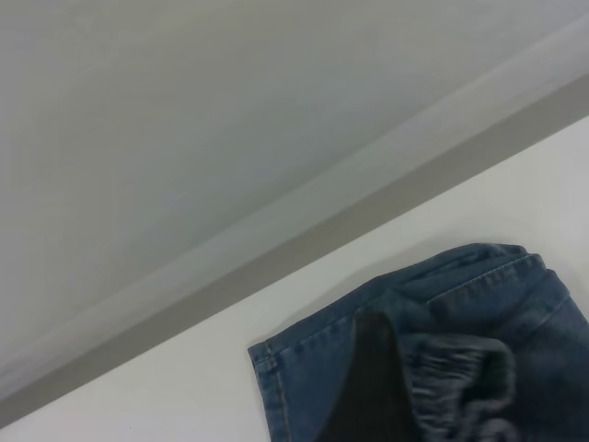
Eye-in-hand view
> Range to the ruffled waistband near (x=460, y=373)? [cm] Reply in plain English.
Depth: 44.8cm.
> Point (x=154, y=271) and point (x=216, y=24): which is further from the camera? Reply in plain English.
Point (x=154, y=271), it's more distant.
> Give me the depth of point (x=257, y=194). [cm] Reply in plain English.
It's roughly 47.7cm from the lens.
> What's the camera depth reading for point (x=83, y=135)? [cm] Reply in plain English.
I'd say 32.5cm.
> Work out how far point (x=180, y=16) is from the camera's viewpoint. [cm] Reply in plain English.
Point (x=180, y=16) sits about 27.8cm away.
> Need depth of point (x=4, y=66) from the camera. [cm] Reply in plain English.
It's 26.2cm away.
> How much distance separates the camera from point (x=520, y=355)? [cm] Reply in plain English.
It's 44.5cm away.
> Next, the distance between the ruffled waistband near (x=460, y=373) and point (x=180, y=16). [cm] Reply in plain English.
Around 33.3cm, point to point.
